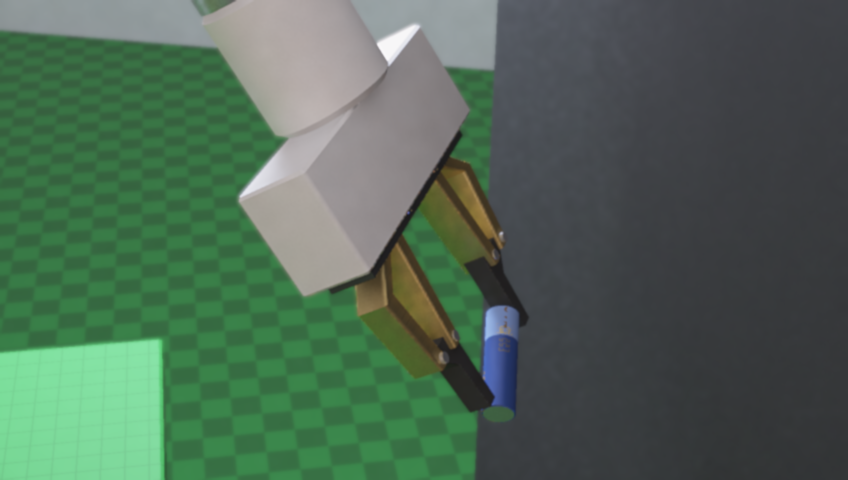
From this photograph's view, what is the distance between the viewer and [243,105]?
9.921ft

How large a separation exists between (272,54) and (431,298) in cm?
11.2

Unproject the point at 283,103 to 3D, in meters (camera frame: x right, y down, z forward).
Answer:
(-0.053, -0.051, 0.507)

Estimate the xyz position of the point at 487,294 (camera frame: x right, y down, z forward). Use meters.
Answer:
(0.028, 0.024, 0.589)

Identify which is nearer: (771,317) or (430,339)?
(771,317)

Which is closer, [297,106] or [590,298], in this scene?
[297,106]

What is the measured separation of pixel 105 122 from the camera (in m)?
2.940

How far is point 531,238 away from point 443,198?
0.703 feet

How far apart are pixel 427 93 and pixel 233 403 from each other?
1.610 metres

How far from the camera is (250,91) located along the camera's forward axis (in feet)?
1.691

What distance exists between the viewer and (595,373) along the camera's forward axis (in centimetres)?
66.3

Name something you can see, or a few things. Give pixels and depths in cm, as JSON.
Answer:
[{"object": "battery", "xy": [501, 362], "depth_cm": 56.6}]

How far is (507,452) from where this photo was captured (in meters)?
0.885

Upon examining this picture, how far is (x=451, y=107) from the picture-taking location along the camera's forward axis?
57.7 cm

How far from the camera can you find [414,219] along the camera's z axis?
260.8 centimetres

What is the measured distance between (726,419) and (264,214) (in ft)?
0.604

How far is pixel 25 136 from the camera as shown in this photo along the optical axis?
9.438 ft

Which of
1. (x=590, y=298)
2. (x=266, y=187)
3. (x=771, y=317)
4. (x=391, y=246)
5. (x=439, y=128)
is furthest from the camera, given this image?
(x=590, y=298)
